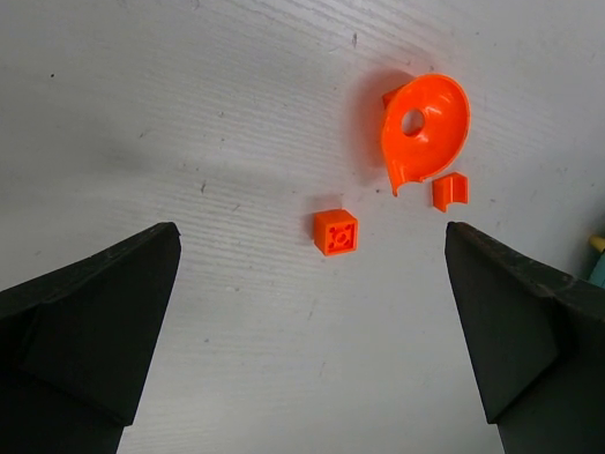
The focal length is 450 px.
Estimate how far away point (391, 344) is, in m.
0.265
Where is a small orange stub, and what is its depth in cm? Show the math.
Position in the image: (335, 225)
Edge pixels: (335, 209), (335, 253)
Size in the image = 253 - 209 = 44 px
Actual size ≈ 2.0 cm
Depth = focal length * actual size / size in the image = 450 * 2.0 / 44 = 20.5 cm
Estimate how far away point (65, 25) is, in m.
0.144
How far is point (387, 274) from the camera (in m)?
0.244
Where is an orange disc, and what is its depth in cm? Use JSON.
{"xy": [427, 112], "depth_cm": 20.6}
